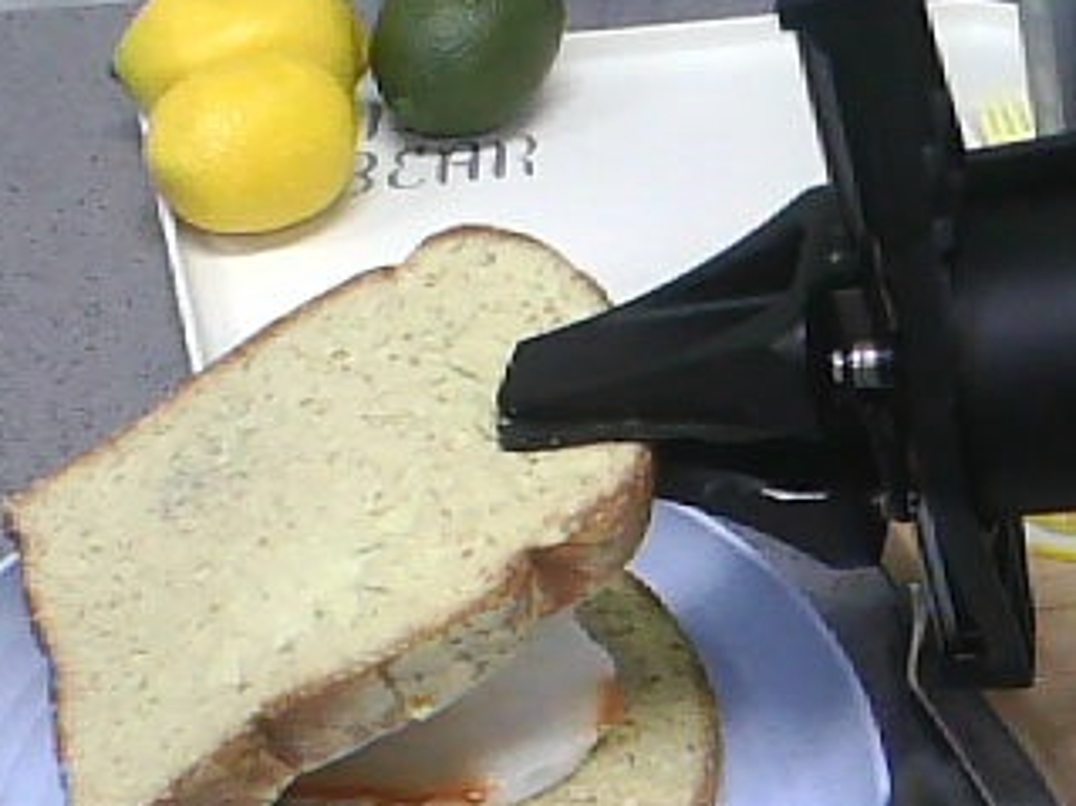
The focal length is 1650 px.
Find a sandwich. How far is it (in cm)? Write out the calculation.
Pixel: (376, 703)
Endpoints: (53, 698), (639, 541)
Span in the image = sqrt((639 - 53)**2 + (698 - 541)**2) = 607 px
True span ~ 12.0 cm
Depth = focal length * true span / span in the image = 1650 * 12.0 / 607 = 32.6 cm
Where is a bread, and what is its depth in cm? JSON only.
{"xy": [308, 548], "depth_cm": 32.1}
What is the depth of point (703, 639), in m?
0.418
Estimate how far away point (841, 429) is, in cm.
29.0
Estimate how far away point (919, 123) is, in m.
0.255
